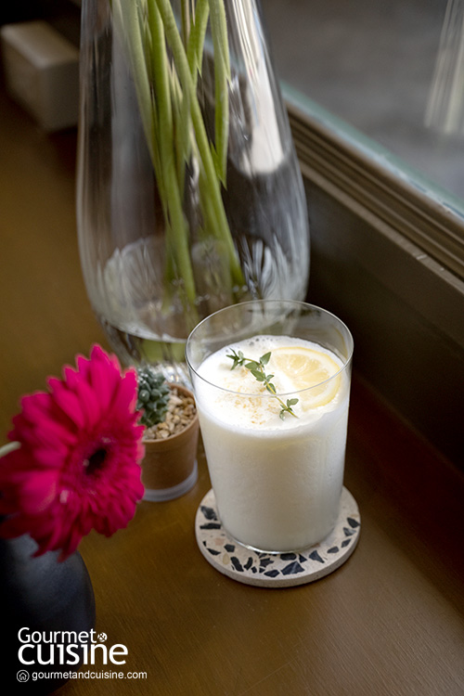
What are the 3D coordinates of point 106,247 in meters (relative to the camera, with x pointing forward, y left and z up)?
(0.61, 0.11, 0.09)

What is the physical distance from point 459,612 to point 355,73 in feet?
2.03

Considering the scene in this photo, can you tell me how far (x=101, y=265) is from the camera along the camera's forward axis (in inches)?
24.6

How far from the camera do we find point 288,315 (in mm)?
551

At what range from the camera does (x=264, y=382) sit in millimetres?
481

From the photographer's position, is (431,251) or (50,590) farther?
(431,251)

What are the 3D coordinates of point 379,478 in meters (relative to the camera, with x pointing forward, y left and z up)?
(0.60, -0.12, -0.11)

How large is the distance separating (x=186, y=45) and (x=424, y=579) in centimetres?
42

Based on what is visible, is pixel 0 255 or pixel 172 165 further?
pixel 0 255

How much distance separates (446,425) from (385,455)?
2.3 inches

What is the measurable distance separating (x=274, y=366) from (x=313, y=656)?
0.64ft

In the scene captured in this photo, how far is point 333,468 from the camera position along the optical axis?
51 cm

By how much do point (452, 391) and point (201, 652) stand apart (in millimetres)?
283

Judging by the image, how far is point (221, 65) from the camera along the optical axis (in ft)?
1.73

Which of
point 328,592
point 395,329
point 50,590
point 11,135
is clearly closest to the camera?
point 50,590

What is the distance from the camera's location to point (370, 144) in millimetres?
693

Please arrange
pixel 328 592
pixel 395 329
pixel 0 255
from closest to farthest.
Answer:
pixel 328 592 < pixel 395 329 < pixel 0 255

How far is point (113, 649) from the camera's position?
1.61ft

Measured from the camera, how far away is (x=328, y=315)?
52cm

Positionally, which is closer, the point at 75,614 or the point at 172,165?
the point at 75,614

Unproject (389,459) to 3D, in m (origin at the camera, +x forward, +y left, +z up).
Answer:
(0.62, -0.13, -0.10)

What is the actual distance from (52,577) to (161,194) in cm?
29

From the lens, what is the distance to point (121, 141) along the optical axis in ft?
1.82
